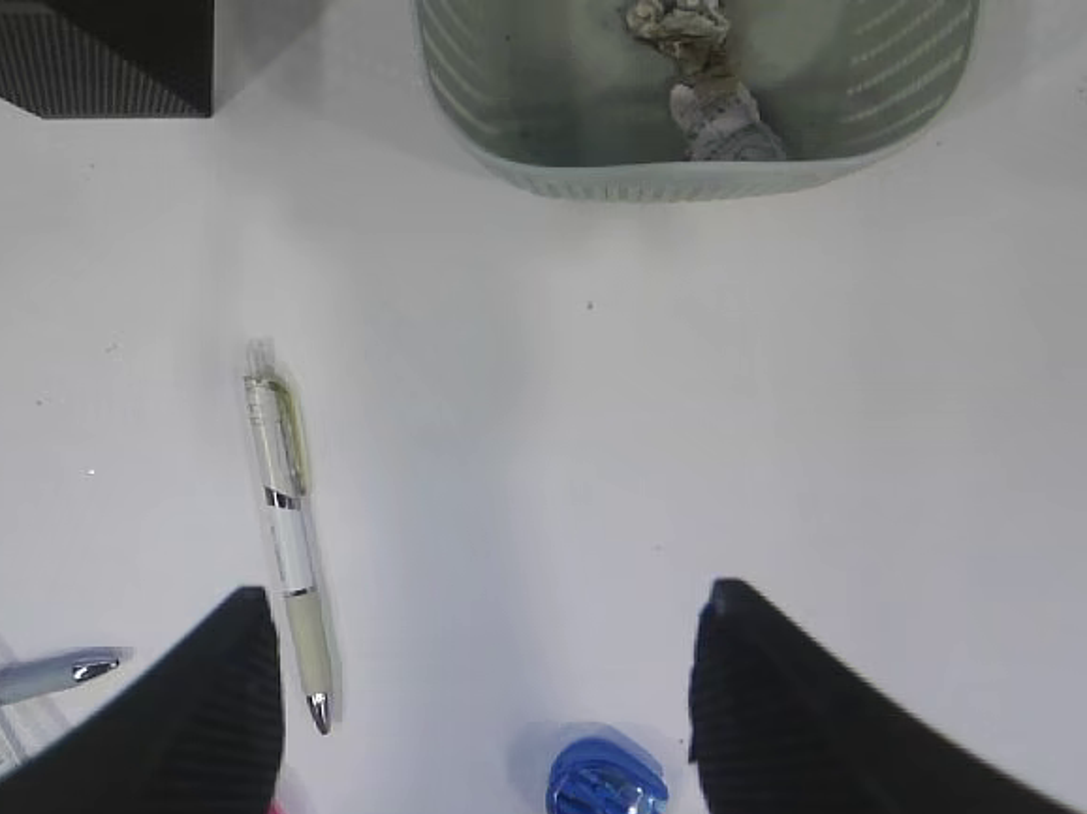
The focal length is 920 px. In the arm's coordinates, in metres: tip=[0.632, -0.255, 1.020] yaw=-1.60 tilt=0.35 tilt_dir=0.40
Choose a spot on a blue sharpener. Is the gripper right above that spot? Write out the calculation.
Blue sharpener: pixel (606, 794)
Going straight down, the gripper lands at: (558, 419)
Error right in the picture ~ 0.019 m
Error up in the picture ~ -0.131 m
Picture right, in the arm's axes = (cos(yaw), sin(yaw)) = (cos(-1.60), sin(-1.60)) = (-0.029, -1.000)
Picture up, in the arm's axes = (-sin(yaw), cos(yaw)) = (1.000, -0.029)
Move = error right * picture right + error up * picture up = 0.019 * (-0.029, -1.000) + (-0.131) * (1.000, -0.029) = (-0.132, -0.015) m
New position = tip + move = (0.632, -0.255) + (-0.132, -0.015) = (0.500, -0.270) m
Length of the move = sqrt((-0.132)**2 + (-0.015)**2) = 0.133 m
Lined up (within 0.02 m)? 0.133 >= 0.02, so no
